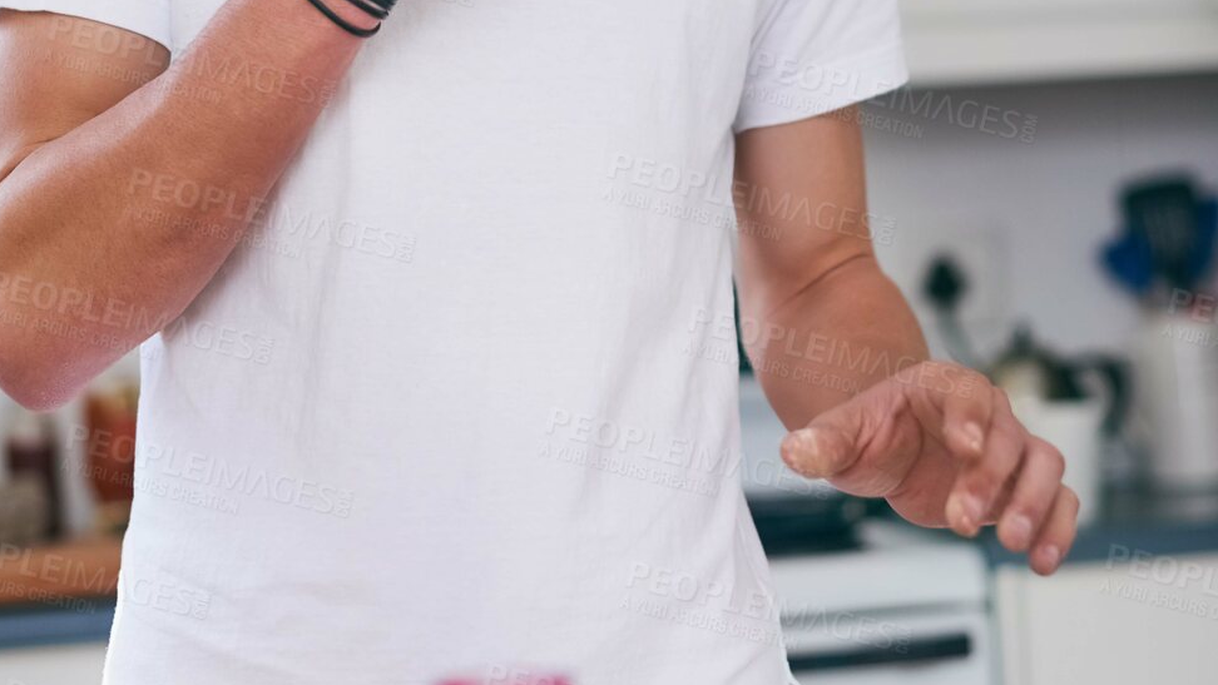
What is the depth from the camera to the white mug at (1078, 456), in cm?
249.0
